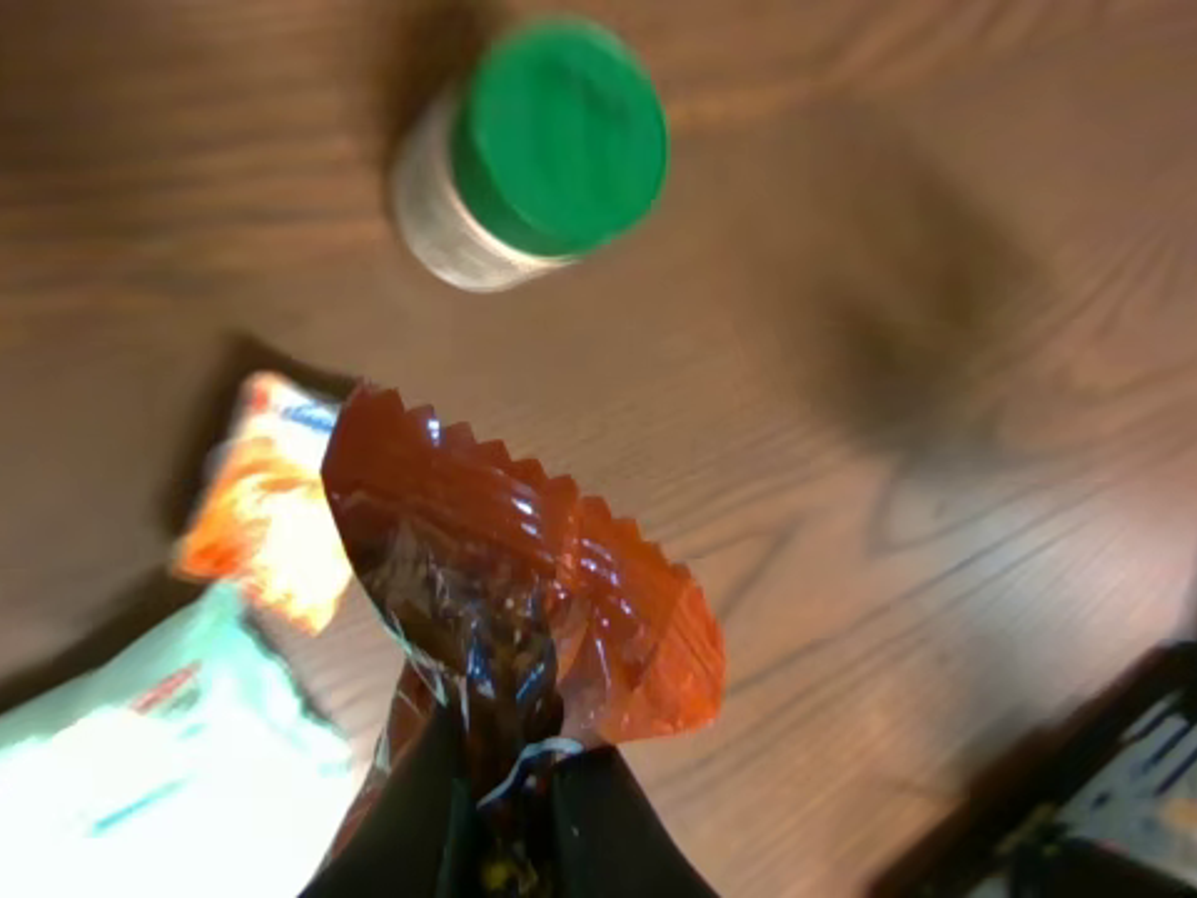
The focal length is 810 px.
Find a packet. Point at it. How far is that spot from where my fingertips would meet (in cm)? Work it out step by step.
Where the fingertips would meet: pixel (488, 736), depth ≈ 9.5 cm
Packet: pixel (260, 540), depth ≈ 25.3 cm
Ahead = object depth - fingertip depth = 25.3 - 9.5 = 15.8 cm
Right of the fingertips ≈ -7.3 cm
Down from the fingertips ≈ -0.6 cm
Total distance = √(ahead² + right² + down²) = √(15.8² + (-7.3)² + (-0.6)²) = 17.4 cm
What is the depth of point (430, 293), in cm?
30.7
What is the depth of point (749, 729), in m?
0.37
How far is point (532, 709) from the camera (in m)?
0.09
